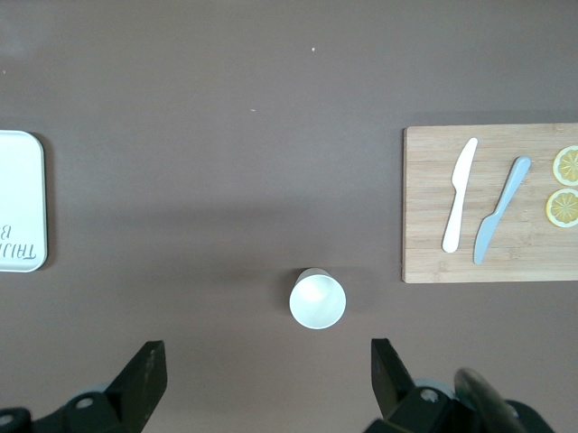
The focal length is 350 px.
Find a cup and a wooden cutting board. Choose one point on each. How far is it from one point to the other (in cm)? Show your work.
Cup: at (318, 297), depth ~ 54.1 cm
Wooden cutting board: at (530, 250), depth ~ 53.2 cm
Gap across the image ~ 33.4 cm
Depth gap = 54.1 - 53.2 = 0.9 cm
Total distance = sqrt(gap across the image**2 + depth gap**2) = sqrt(33.4**2 + 0.9**2) = 33.4 cm
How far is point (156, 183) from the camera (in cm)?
54.4
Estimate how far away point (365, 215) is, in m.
0.546
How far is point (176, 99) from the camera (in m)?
0.531
